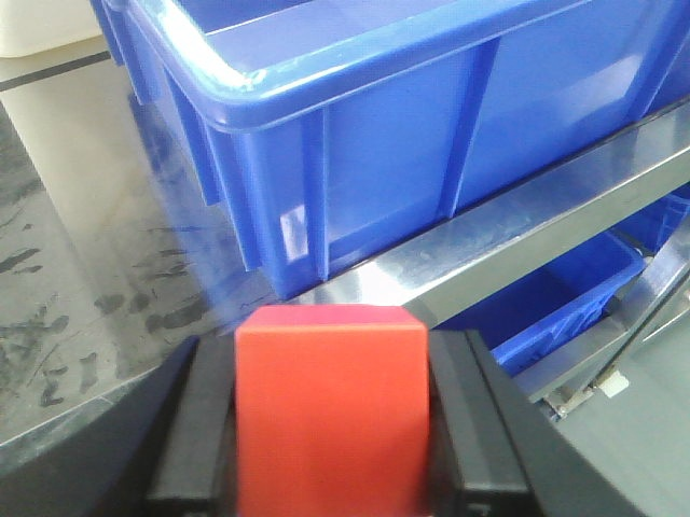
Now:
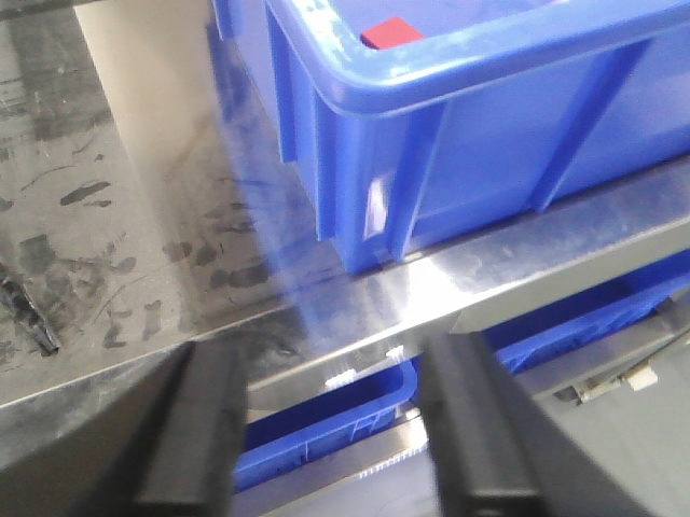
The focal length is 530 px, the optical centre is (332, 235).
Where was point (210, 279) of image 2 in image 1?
[145, 325]
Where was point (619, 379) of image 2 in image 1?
[591, 388]
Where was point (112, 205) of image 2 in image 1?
[42, 269]
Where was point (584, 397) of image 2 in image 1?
[562, 412]
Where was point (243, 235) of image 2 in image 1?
[174, 279]
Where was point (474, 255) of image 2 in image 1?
[395, 263]
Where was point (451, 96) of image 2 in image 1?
[324, 104]
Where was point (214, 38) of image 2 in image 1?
[134, 104]
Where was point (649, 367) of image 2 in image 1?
[617, 372]
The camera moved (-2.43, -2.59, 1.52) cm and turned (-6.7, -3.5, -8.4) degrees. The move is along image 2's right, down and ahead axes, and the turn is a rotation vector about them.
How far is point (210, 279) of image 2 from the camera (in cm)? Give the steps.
In image 1: (145, 325)
Lens distortion: small
With the camera's turn undone = (145, 325) rotated by (6.7, 3.5, 8.4) degrees = (176, 236)
Parallax in y = 236 - 279 = -43 px
Pixels from centre = 236 - 235 = 1 px
Depth = (focal length * move down - pixels from centre * move ahead) / parallax = (530 * (-2.59) - 1 * 1.52) / (-43) = (-1372.7 - 1.52) / (-43) = -1374.22 / (-43) = 32.0 cm
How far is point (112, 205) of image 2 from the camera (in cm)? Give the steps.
In image 1: (42, 269)
Lens distortion: small
With the camera's turn undone = (42, 269) rotated by (6.7, 3.5, 8.4) degrees = (84, 168)
Parallax in y = 168 - 205 = -37 px
Pixels from centre = 168 - 235 = -67 px
Depth = (focal length * move down - pixels from centre * move ahead) / parallax = (530 * (-2.59) - (-67) * 1.52) / (-37) = (-1372.7 - (-101.84)) / (-37) = -1270.86 / (-37) = 34.3 cm
